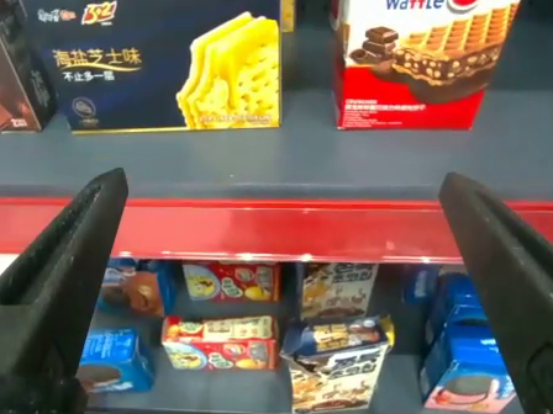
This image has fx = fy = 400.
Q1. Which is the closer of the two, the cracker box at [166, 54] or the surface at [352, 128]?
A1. cracker box at [166, 54]

